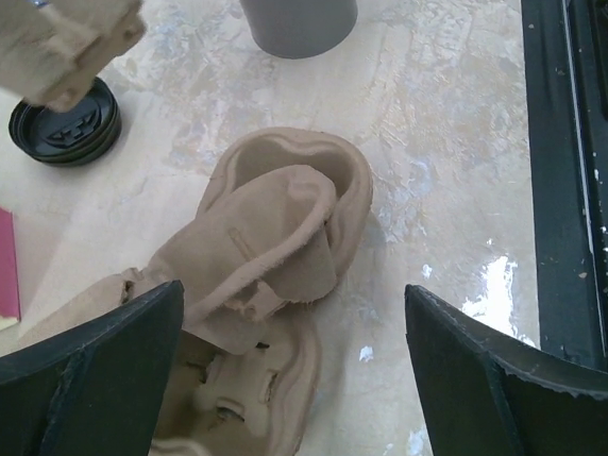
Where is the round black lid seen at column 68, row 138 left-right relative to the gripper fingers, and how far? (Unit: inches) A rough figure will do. 8 inches left
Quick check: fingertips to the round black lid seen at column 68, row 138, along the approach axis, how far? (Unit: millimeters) 225 millimeters
